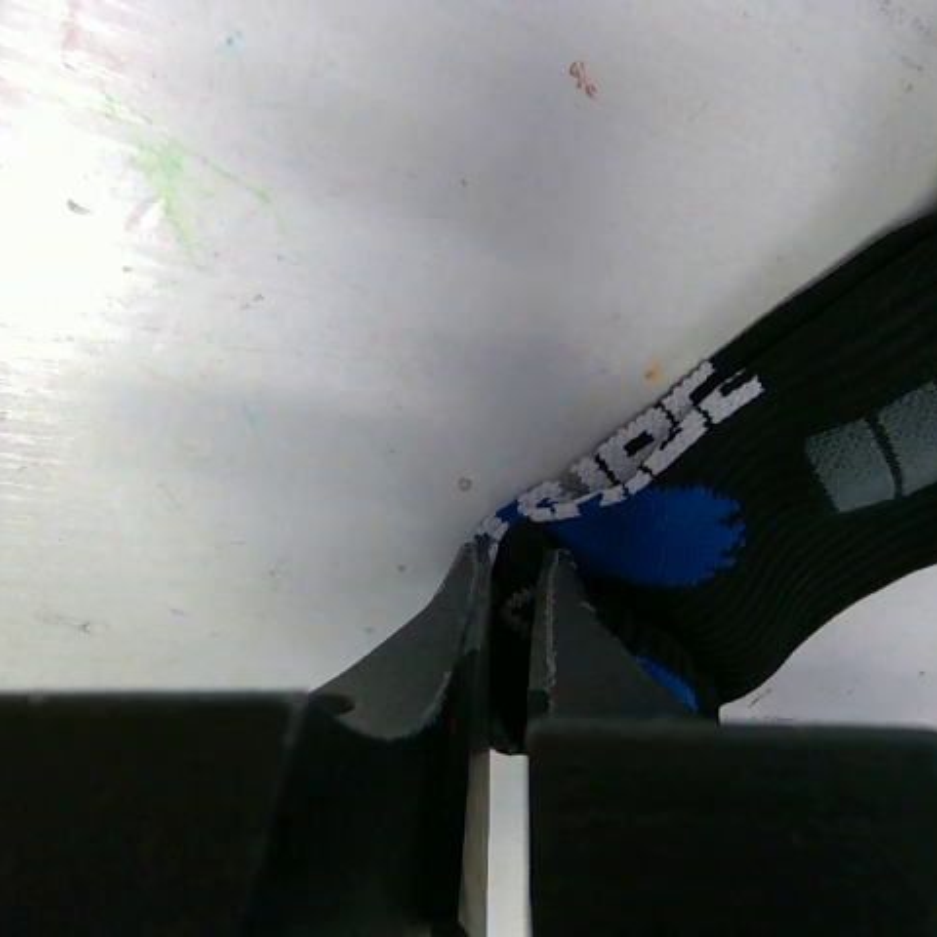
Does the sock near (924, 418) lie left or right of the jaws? right
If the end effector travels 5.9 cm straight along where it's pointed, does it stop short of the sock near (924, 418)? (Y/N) N.
